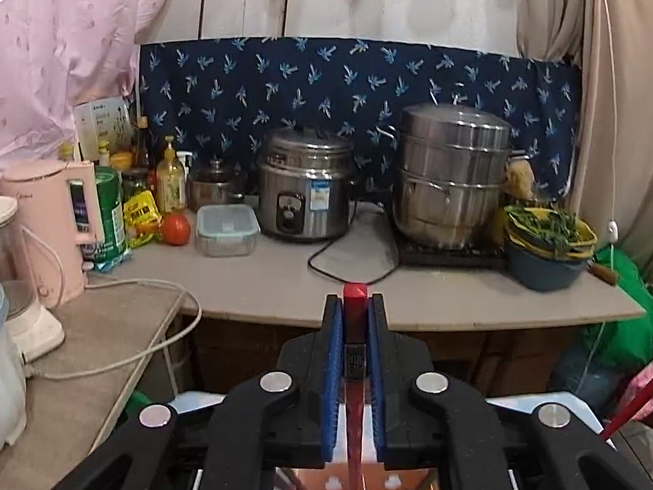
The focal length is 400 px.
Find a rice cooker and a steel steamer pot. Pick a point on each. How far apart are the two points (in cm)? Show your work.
Rice cooker: pixel (305, 193), depth: about 94.0 cm
Steel steamer pot: pixel (451, 187), depth: about 86.4 cm
Difference across the image: about 33.3 cm
Depth difference = 94.0 - 86.4 = 7.6 cm
Total distance = sqrt(difference across the image^2 + depth difference^2) = sqrt(33.3^2 + 7.6^2) = 34.2 cm
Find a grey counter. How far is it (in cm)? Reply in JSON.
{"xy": [483, 300], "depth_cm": 80.6}
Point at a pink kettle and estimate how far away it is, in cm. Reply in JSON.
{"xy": [52, 221], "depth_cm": 53.2}
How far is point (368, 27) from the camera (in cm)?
119.4
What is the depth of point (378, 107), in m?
1.166
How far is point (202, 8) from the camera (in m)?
1.134
